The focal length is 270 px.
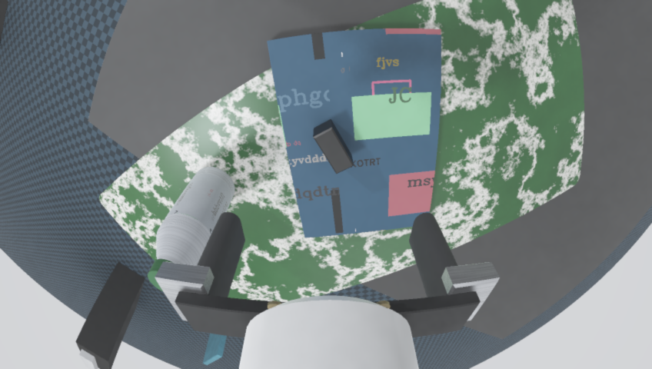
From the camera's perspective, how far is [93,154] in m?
1.137

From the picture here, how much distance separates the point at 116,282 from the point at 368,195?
2.171 m

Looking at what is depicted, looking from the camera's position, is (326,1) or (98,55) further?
(98,55)

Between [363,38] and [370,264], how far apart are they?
0.967 ft

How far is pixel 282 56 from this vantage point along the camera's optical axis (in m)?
0.208

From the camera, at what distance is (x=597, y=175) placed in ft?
0.983

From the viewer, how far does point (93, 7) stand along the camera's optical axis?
0.722 metres

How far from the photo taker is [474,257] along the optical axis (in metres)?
0.380

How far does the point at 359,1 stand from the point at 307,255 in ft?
1.019

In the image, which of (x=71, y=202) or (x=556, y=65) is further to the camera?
(x=71, y=202)

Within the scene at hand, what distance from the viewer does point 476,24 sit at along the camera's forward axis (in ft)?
0.662

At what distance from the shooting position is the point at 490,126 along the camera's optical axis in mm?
260

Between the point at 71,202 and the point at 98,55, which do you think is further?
the point at 71,202

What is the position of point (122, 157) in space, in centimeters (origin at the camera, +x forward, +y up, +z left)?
(116.3, 14.4, 110.3)

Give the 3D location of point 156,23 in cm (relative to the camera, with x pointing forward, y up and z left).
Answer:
(19.4, 15.9, 16.7)

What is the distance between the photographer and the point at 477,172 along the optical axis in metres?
0.293

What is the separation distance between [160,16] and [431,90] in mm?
273
